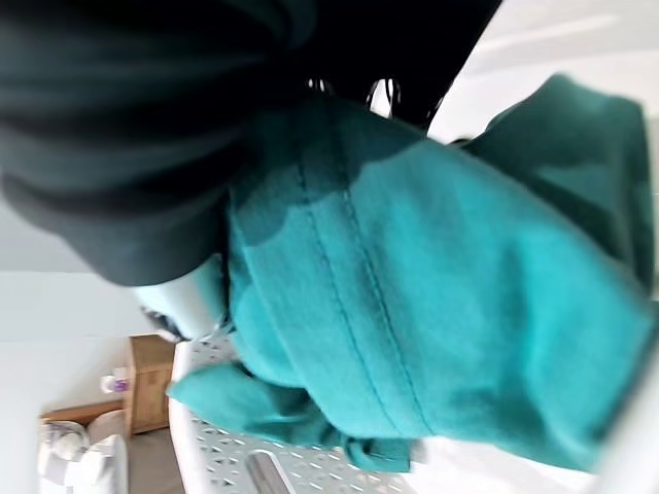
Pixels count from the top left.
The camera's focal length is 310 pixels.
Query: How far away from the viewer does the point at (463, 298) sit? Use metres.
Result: About 0.08 m.
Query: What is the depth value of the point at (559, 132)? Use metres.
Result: Estimated at 0.10 m.
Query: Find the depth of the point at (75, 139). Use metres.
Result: About 0.07 m from the camera.
